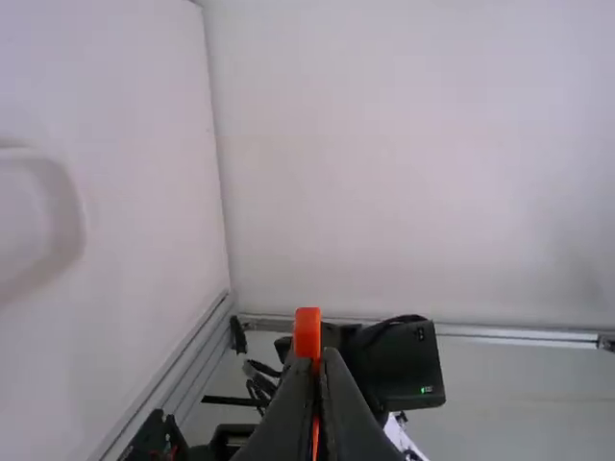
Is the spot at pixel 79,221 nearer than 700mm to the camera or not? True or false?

true

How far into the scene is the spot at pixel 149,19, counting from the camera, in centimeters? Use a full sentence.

The camera is separated from the spot at pixel 149,19 by 63.4cm.

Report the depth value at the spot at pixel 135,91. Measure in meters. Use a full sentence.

The distance between the lens and the spot at pixel 135,91 is 0.597m.

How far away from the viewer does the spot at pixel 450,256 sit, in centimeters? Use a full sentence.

Relative to the camera, the spot at pixel 450,256 sits at a depth of 94.2cm.

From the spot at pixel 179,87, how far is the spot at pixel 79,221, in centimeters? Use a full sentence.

The estimated distance from the spot at pixel 79,221 to the spot at pixel 179,87 is 40.7cm.

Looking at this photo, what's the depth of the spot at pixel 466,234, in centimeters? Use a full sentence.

The camera is separated from the spot at pixel 466,234 by 92.0cm.

